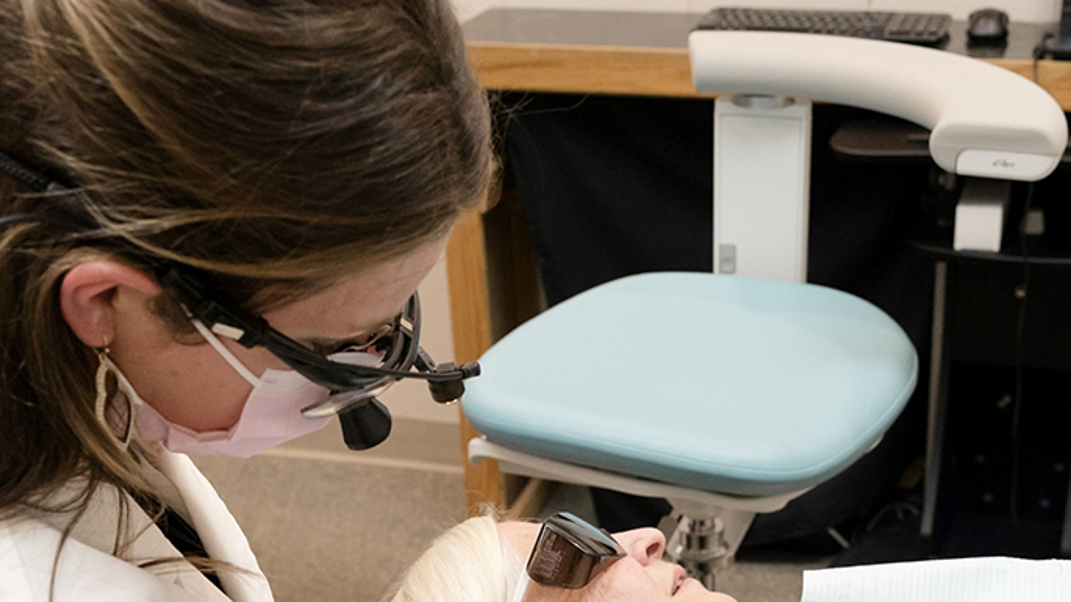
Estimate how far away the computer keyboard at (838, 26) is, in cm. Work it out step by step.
Edges: (698, 21), (948, 30)
True span ≈ 34.0 cm
Span in pixels = √((948 − 698)² + (30 − 21)²) = 250 px
Focal length ≈ 1440 px
Depth = focal length × true span ÷ span in pixels = 1440 × 34.0 ÷ 250 = 195.8 cm
